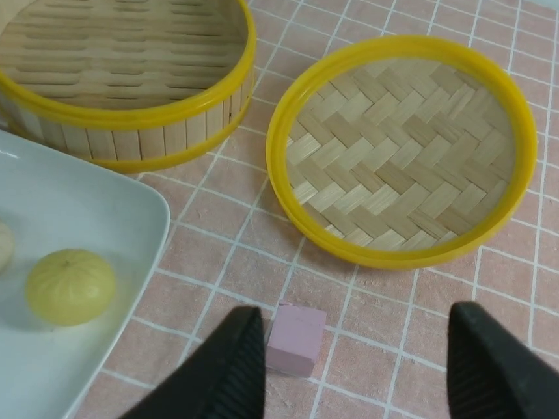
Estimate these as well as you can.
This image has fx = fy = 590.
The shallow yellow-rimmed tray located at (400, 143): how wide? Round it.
About 9 inches, judging by the image.
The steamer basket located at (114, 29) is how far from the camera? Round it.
Roughly 22 inches from the viewpoint.
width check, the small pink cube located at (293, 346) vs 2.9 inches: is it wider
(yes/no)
no
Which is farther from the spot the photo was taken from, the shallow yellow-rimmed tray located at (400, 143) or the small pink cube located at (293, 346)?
the shallow yellow-rimmed tray
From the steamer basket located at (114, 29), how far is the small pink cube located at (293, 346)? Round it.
Approximately 14 inches.
